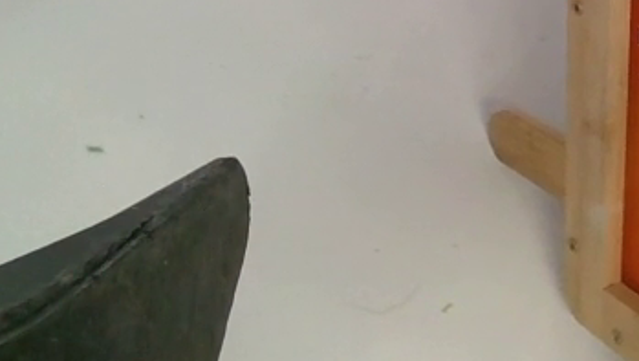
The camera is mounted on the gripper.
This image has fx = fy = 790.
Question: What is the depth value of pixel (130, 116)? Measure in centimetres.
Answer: 39.9 cm

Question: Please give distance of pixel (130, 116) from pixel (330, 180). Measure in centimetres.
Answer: 9.9 cm

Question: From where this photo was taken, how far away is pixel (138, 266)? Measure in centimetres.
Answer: 11.0 cm

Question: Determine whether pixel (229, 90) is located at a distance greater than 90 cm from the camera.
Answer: no

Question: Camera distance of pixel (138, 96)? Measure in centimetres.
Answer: 40.4 cm

